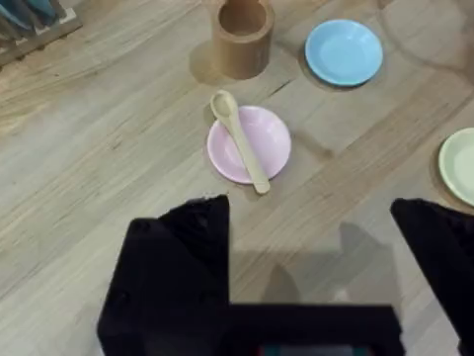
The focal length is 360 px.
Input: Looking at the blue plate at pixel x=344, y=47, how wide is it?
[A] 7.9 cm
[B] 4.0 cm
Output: A
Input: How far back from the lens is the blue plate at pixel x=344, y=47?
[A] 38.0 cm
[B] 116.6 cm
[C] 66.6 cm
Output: A
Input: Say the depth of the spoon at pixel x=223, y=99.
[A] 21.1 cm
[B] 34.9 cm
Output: B
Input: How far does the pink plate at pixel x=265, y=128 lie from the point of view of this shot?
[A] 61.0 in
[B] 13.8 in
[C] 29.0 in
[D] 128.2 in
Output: B
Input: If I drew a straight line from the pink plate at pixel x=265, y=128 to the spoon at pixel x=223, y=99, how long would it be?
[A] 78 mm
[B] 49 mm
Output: B
